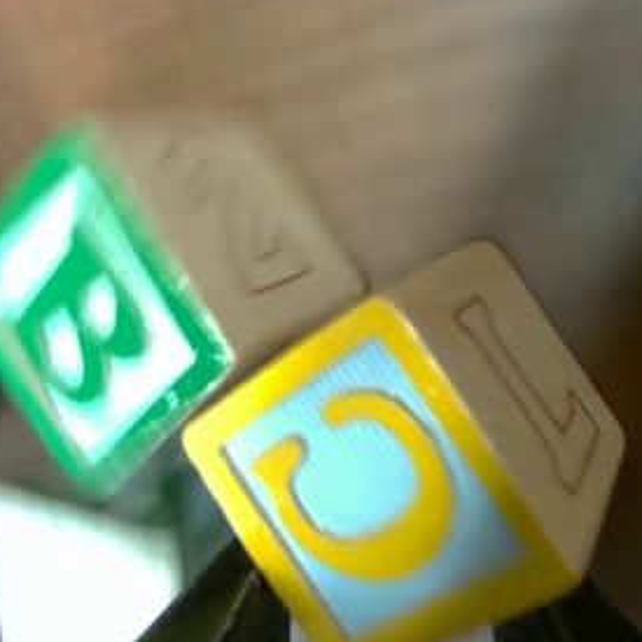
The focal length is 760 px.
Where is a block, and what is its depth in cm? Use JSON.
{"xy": [407, 456], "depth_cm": 6.7}
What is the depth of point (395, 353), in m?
0.07
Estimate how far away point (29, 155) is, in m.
0.12
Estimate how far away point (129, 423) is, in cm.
8.1
